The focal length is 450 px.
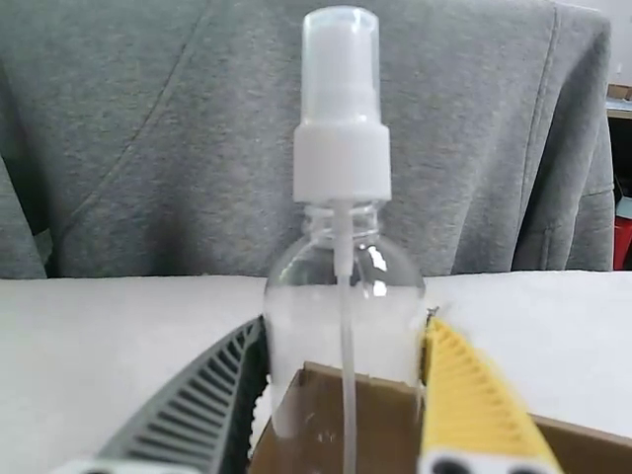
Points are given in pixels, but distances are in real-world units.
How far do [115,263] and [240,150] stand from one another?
13.1cm

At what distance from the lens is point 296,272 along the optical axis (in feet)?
0.343

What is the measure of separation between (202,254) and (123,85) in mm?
120

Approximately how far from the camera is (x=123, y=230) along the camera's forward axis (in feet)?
1.035

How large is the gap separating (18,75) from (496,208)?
0.342 metres

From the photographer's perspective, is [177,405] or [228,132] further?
[228,132]

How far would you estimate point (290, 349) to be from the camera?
106 mm

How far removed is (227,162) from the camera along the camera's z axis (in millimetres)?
284

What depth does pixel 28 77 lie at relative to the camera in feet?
0.850

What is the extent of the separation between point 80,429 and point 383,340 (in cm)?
15.9

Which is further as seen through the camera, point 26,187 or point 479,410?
point 26,187

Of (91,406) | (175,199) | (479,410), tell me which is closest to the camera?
(479,410)

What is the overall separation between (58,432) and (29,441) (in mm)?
11

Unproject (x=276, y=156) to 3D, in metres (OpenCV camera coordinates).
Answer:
(-0.020, -0.050, 0.288)

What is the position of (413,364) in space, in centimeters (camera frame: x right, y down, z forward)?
(2.5, 3.0, 10.4)

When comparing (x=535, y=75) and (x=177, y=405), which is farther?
(x=535, y=75)

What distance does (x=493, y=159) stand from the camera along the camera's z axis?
34.2 cm

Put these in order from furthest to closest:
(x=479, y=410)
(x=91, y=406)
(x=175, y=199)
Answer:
1. (x=175, y=199)
2. (x=91, y=406)
3. (x=479, y=410)

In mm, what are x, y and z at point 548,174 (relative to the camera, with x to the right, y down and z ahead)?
(195, -48, 364)

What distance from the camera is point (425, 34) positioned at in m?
0.267

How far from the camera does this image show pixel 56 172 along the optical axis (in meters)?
0.295

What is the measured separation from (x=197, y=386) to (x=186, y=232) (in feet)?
0.759

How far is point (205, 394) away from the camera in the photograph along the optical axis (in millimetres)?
91
